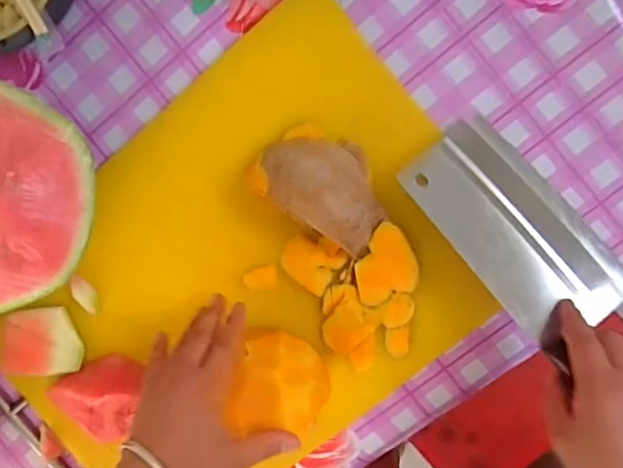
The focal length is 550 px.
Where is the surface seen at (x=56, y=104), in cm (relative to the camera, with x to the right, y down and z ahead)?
(-24.4, -12.3, 53.0)

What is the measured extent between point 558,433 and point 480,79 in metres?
0.296

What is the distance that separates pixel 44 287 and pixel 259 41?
28.1 cm

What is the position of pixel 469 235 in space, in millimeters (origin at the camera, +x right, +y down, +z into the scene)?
(131, 1, 459)

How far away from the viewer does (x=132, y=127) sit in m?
0.525

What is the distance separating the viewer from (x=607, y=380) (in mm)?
369

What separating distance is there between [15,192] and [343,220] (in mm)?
265

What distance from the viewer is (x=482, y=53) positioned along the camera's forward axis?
490 millimetres

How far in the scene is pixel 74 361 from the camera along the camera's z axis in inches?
20.81

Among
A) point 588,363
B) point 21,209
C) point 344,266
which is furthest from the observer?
point 344,266

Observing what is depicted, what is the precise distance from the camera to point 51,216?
45.6cm

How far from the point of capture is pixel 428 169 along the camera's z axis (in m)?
0.471

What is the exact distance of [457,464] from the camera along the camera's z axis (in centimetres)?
76.3

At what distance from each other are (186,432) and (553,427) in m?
0.264

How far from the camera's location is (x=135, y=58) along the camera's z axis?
20.42 inches

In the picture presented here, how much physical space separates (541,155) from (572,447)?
24.4cm

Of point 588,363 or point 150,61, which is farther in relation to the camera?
point 150,61

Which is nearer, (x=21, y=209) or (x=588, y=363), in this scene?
(x=588, y=363)

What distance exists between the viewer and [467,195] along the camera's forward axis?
0.462 m

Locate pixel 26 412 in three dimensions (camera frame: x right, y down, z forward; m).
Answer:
(-0.290, 0.181, 0.564)

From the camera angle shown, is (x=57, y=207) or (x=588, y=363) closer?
(x=588, y=363)

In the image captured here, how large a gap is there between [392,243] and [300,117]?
0.140 metres

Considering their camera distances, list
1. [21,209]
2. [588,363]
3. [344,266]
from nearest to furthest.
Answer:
[588,363], [21,209], [344,266]
